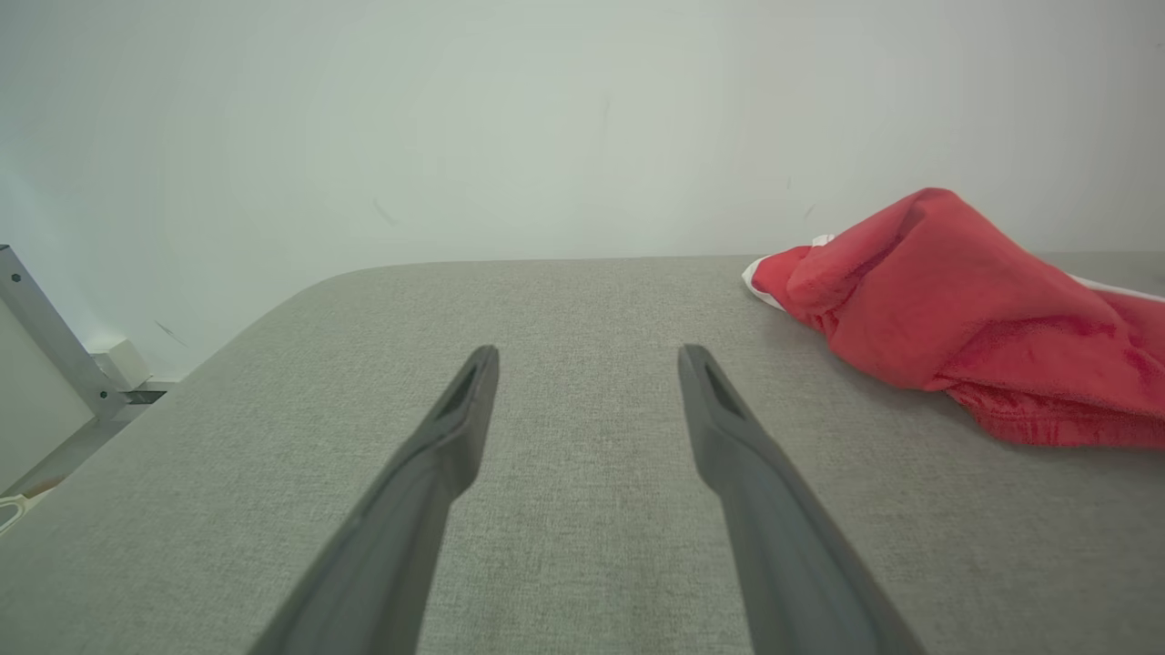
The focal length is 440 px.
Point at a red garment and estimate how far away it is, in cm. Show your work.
Location: (952, 317)
Edge pixels: (943, 390), (1016, 245)
Apparent size = √((1016 − 943)² + (390 − 245)²) = 162 px
Real size ≈ 7.4 cm
Depth = focal length × real size / apparent size = 440 × 7.4 / 162 = 20.1 cm
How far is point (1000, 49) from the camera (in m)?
0.467
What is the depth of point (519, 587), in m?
0.177
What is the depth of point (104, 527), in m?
0.217
